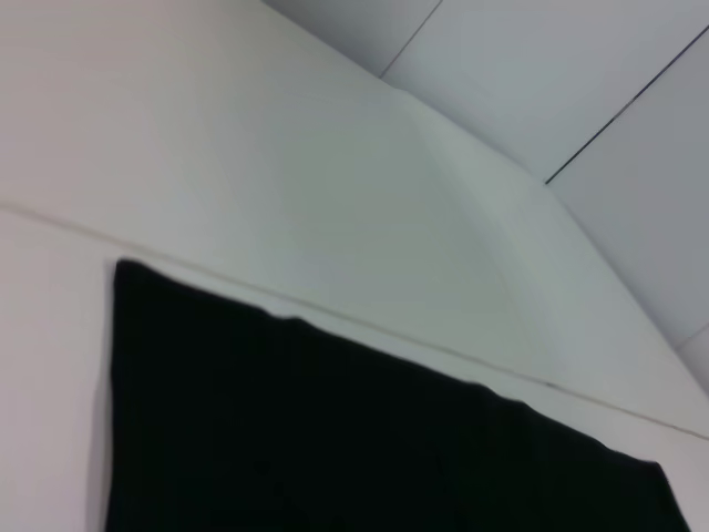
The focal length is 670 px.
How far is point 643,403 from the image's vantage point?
75.5 centimetres

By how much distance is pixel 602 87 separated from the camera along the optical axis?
1159 mm

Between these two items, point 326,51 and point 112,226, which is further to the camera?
point 326,51

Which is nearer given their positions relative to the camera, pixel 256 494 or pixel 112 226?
pixel 256 494

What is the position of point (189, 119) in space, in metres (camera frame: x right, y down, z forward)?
(-0.120, -0.116, 0.519)

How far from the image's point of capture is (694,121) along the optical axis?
1.099m

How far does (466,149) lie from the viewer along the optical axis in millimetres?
1051

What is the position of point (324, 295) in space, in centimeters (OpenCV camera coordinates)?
(-1.6, 1.7, 46.4)

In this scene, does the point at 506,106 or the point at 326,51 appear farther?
the point at 506,106

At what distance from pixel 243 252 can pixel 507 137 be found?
2.859ft

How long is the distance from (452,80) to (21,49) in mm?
801

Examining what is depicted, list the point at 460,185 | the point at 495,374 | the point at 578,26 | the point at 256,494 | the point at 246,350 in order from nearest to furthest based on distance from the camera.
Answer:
the point at 256,494
the point at 246,350
the point at 495,374
the point at 460,185
the point at 578,26

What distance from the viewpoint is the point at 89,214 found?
36.3 centimetres

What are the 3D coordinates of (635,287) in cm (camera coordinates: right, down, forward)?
(46.8, 2.8, 110.5)

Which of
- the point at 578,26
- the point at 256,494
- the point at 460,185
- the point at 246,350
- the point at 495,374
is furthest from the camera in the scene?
the point at 578,26

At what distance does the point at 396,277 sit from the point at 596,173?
0.778 m

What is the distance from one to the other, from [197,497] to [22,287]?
12.0cm

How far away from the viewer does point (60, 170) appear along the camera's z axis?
1.224 feet

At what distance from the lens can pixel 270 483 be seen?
0.306 meters

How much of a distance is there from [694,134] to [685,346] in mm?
343

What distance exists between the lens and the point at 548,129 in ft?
3.935

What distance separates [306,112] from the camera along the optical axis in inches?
27.55

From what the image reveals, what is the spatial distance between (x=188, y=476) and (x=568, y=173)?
1.104 metres
